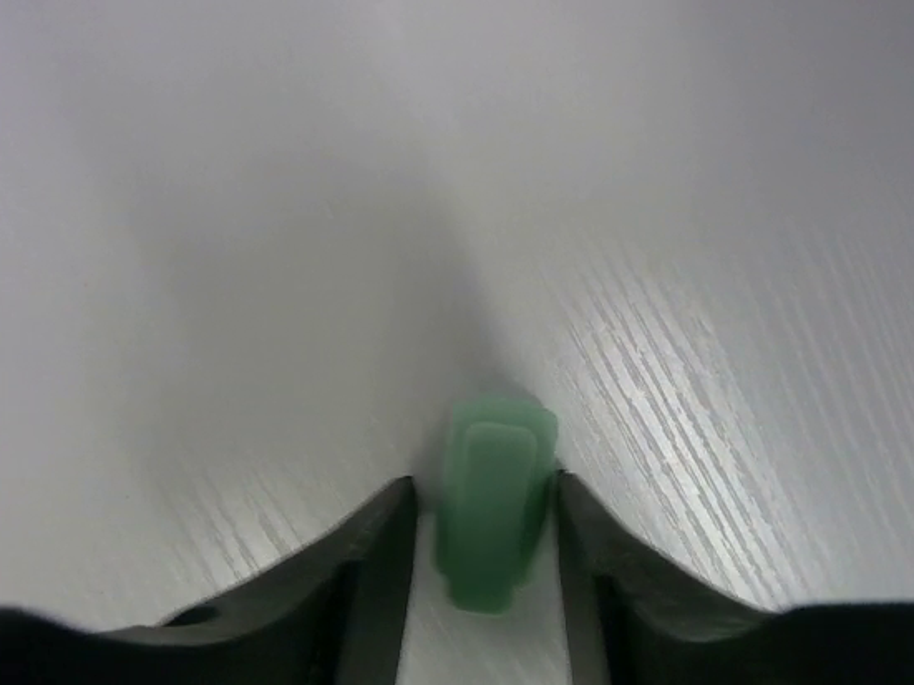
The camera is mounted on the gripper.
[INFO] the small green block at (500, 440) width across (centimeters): 2.1
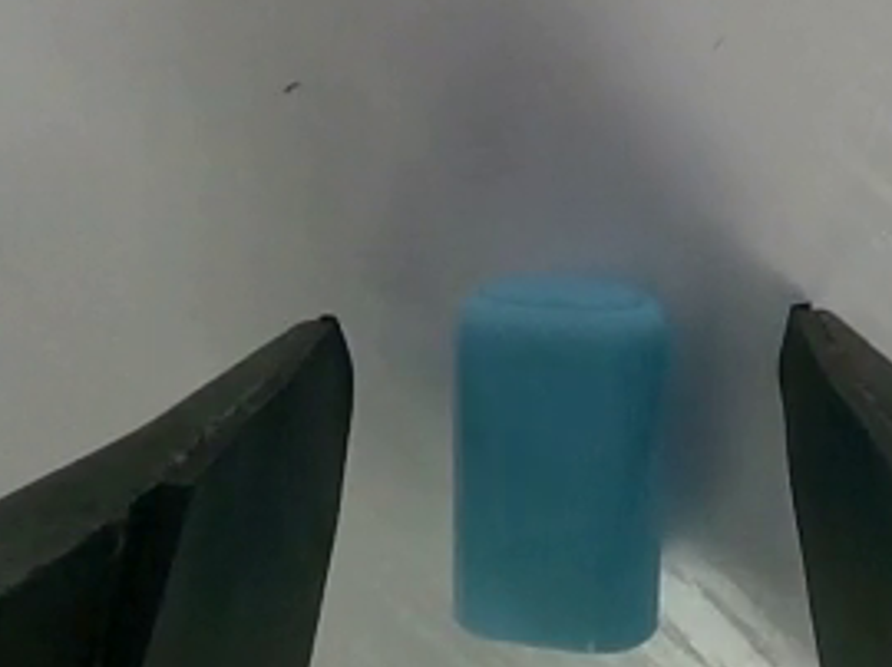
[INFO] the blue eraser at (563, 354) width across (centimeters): 2.3
